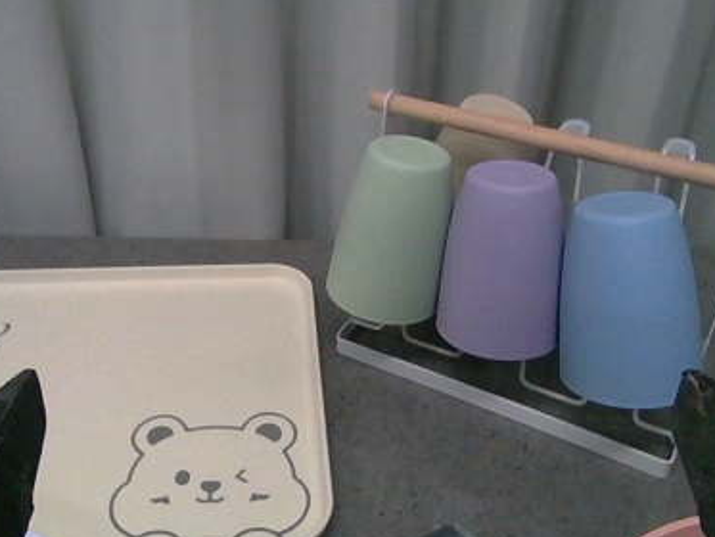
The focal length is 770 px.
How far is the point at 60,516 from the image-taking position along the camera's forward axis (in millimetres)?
436

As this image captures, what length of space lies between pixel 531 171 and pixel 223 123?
0.920ft

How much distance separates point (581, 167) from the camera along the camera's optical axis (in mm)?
491

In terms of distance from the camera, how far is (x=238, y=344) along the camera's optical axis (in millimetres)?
571

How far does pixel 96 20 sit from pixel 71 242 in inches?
8.15

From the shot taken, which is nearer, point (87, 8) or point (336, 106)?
point (87, 8)

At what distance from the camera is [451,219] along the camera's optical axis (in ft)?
1.586

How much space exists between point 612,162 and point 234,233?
35.2 centimetres

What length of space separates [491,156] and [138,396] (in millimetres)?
289

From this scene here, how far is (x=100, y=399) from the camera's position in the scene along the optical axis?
51.6 centimetres

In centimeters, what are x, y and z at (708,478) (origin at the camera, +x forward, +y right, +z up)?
(10.0, 4.3, -2.6)

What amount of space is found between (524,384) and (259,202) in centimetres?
28.3

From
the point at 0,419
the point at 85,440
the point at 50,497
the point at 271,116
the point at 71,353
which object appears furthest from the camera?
the point at 271,116

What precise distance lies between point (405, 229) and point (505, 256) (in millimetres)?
63

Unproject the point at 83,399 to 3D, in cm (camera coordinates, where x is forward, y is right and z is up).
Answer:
(51.5, -18.9, -9.0)

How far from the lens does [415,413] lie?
523mm

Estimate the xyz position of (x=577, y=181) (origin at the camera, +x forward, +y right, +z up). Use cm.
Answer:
(48.8, 13.6, 5.5)

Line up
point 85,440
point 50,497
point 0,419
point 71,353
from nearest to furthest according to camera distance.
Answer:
point 0,419, point 50,497, point 85,440, point 71,353

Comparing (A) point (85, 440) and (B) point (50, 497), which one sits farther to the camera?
(A) point (85, 440)

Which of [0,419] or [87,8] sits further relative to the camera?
[87,8]

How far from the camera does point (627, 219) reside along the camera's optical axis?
428mm

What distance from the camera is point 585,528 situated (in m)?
0.455

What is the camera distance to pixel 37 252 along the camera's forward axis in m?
0.664
